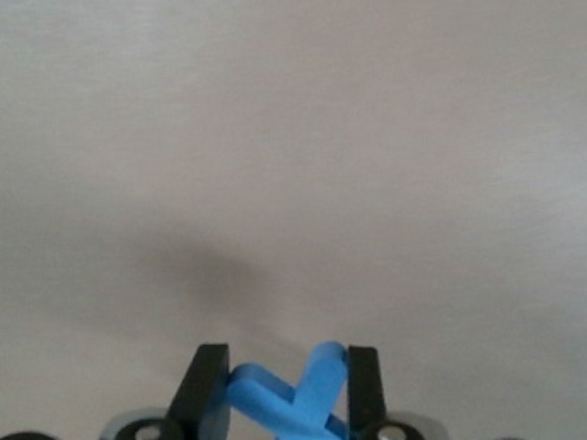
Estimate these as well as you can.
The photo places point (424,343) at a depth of 208 millimetres.
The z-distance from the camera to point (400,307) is 205 millimetres.
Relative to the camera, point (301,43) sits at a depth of 190 millimetres.
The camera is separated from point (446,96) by 194 millimetres.
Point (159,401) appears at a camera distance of 208 millimetres.
